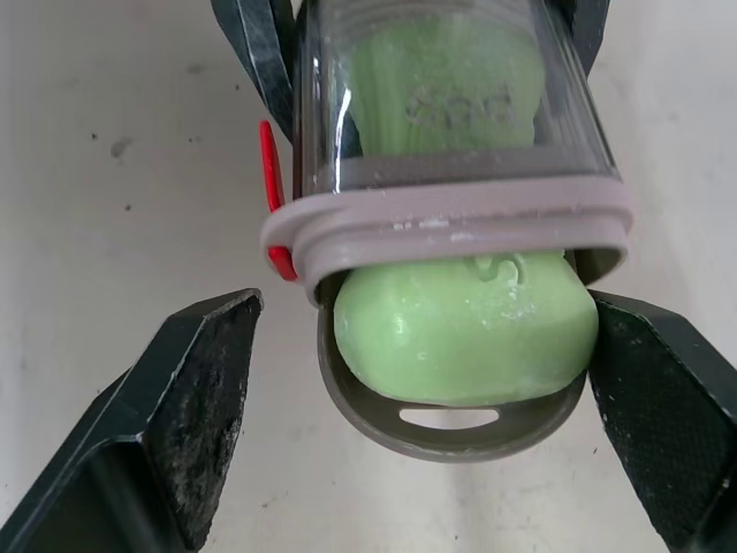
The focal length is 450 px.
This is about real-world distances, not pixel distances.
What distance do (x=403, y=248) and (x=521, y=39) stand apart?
0.052 metres

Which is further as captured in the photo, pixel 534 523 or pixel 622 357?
pixel 534 523

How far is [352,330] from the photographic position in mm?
77

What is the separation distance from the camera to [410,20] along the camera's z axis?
0.296ft

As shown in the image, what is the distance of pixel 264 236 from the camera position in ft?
0.273

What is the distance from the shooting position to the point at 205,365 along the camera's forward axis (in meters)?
0.071

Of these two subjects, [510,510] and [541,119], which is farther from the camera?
[510,510]

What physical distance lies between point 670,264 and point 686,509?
0.087 metres

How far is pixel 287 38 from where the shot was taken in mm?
101

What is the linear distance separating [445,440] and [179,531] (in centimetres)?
4.7

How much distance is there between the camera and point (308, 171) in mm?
87

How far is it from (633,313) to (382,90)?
61 mm

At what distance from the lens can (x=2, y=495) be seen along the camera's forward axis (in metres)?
0.119

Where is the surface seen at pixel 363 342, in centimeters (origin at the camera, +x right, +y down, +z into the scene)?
(-0.1, 1.1, 7.6)

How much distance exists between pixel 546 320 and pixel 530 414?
2.0 cm

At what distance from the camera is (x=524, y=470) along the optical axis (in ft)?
0.388

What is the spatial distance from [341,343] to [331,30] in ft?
0.215

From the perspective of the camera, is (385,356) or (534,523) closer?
(385,356)

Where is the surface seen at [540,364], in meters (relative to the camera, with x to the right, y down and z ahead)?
(0.029, 0.015, 0.076)

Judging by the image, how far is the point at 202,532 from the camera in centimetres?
6.9

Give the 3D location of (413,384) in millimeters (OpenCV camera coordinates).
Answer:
(8, 18, 76)
